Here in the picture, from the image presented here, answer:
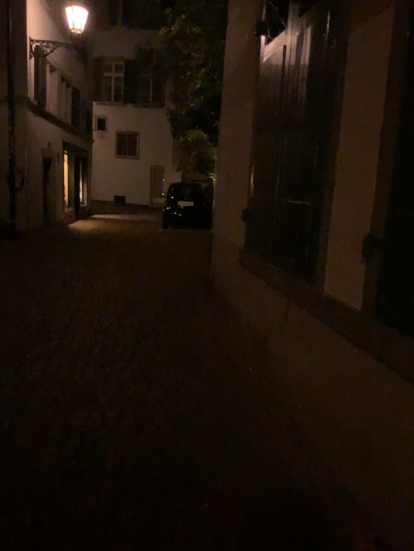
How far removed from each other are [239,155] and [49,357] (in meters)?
2.41

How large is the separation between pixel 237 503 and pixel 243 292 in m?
2.15

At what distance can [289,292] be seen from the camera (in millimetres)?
2984

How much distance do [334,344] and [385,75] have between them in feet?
4.25

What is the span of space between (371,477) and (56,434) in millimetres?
1710

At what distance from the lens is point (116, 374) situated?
350 centimetres

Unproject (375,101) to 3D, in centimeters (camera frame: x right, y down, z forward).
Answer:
(77, -76, 208)

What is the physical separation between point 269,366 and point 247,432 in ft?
2.62

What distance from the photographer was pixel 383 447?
191cm

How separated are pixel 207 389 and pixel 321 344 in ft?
3.61

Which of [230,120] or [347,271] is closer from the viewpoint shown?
[347,271]

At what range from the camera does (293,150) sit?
2.90 metres

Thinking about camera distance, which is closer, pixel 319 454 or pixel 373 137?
pixel 373 137

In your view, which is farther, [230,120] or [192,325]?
[192,325]

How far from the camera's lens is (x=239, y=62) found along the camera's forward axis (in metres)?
4.11

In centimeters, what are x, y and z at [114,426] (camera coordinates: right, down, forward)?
(-55, 94, 276)

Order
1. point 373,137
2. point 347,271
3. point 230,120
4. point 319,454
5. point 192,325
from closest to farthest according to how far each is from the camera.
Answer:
1. point 373,137
2. point 347,271
3. point 319,454
4. point 230,120
5. point 192,325

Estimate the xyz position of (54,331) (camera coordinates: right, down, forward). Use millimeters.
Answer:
(-1459, 595, 4395)

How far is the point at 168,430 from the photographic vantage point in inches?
108

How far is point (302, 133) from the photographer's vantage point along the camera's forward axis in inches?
109

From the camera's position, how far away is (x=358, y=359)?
2.14 m

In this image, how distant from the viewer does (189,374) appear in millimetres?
3561

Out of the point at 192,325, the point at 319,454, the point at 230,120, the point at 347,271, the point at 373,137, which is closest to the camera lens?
the point at 373,137
